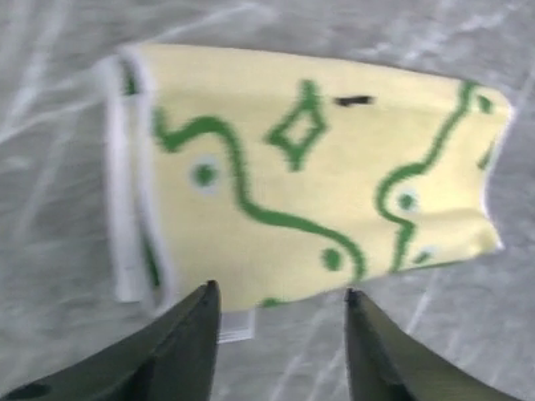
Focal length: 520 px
Query: Is the object at pixel (304, 187) small enough across to fit a 8.4 inches opening? Reply YES or NO.
Result: YES.
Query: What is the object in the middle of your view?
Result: It is a folded piece of patterned cloth.
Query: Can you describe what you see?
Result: A folded pale yellow cloth with green wavy lines, dots and a diamond shape lies on a grey, streaky surface, with two dark gripper fingers at the bottom.
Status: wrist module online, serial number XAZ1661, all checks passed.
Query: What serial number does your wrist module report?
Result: XAZ1661
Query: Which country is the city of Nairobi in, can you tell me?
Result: Kenya
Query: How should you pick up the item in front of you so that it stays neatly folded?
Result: Pinch all its layers together and lift gently.
